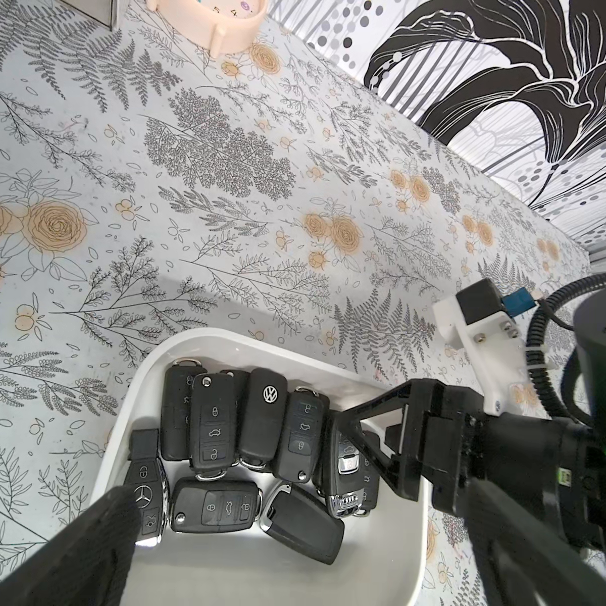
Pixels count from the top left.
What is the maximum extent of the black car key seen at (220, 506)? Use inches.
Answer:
Somewhere around 2.7 inches.
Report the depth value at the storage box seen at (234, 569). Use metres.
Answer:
It's roughly 0.265 metres from the lens.
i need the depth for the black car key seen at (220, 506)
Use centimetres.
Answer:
I'd say 25.3 centimetres.
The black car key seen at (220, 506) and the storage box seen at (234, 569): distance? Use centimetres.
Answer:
My estimate is 5.4 centimetres.
